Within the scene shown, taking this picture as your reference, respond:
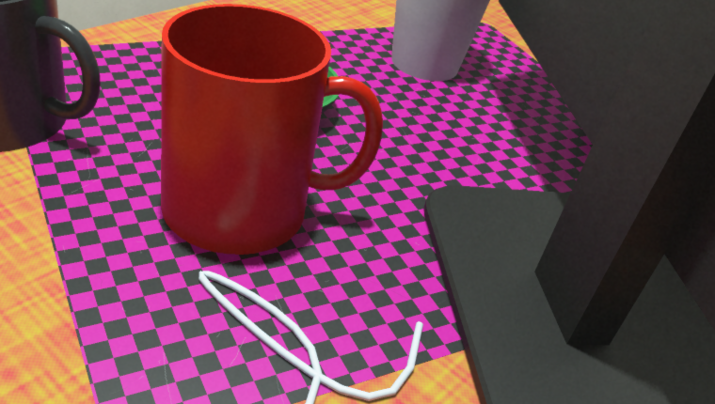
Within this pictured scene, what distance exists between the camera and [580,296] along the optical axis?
0.368 meters

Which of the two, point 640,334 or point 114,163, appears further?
point 114,163

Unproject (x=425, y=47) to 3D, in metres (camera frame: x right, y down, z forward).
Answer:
(0.056, -0.127, 0.589)

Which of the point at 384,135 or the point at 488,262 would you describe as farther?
the point at 384,135

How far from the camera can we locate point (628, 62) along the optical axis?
1.267ft

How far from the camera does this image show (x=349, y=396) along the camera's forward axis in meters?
0.341

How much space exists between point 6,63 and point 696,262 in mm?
379

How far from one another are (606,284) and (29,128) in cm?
34.8

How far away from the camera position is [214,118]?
348mm

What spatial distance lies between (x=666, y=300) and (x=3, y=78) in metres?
0.408

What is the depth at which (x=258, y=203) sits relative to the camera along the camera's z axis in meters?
0.383

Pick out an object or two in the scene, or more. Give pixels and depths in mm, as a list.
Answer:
- mug [12,68]: 410 mm

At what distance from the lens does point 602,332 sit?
376 mm

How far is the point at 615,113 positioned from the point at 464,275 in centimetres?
12.3

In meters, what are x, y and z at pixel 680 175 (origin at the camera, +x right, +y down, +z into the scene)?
(0.141, -0.012, 0.312)

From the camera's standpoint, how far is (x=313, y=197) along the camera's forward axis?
456 millimetres

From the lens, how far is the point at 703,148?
0.304 meters
